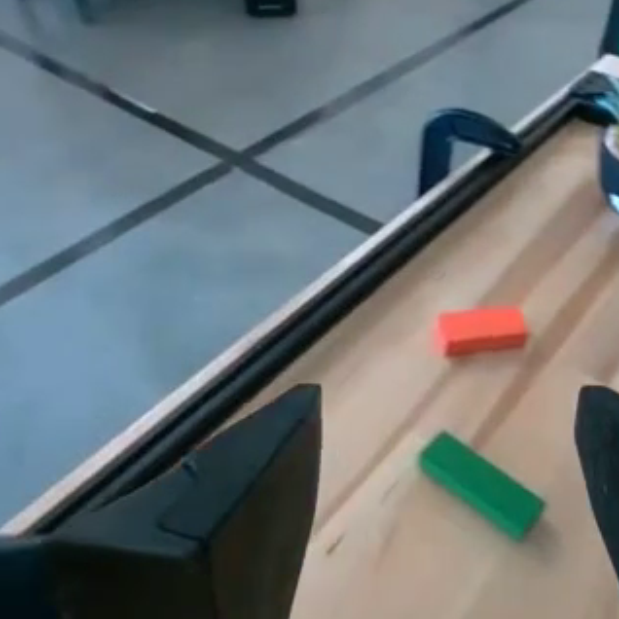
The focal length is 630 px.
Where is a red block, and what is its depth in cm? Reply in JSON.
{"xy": [479, 329], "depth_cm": 44.8}
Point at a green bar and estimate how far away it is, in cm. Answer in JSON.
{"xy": [458, 468], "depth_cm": 37.1}
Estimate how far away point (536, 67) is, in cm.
284.6
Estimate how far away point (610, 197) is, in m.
0.568
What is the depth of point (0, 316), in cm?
163.5
